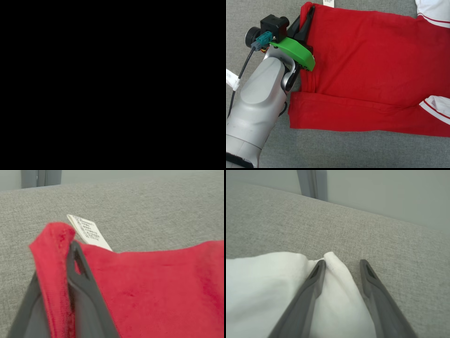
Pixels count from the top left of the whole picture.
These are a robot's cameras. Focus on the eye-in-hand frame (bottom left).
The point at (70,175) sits 585 millimeters from the camera.
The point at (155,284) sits 154 millimeters from the camera.
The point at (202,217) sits 235 millimeters from the camera.
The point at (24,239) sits 158 millimeters from the camera.
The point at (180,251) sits 183 millimeters from the camera.
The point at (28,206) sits 189 millimeters from the camera.
